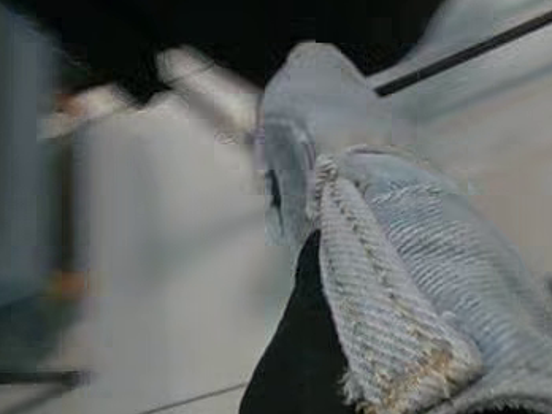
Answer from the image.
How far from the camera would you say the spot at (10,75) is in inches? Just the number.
33.5
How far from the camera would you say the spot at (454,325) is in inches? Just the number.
2.4
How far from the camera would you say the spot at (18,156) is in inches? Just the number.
33.3
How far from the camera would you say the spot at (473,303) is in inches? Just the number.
2.4
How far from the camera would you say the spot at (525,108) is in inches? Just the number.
31.0
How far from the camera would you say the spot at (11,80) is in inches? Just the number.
33.6
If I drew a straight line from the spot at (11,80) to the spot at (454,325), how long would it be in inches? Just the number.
35.0
